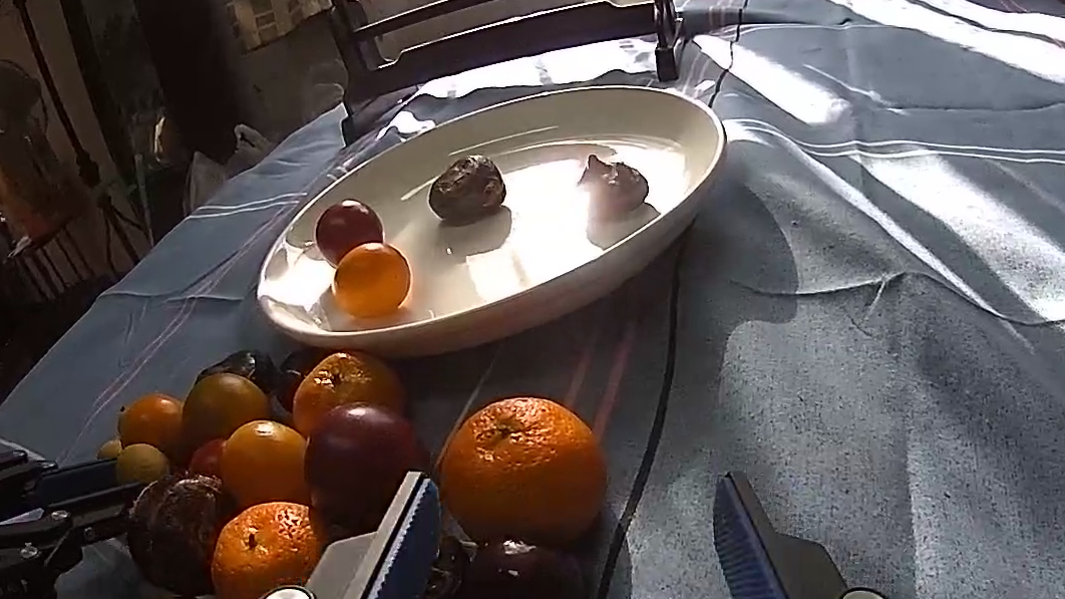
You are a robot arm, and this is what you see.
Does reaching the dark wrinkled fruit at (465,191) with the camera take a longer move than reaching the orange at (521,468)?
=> yes
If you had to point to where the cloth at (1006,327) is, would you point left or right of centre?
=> right
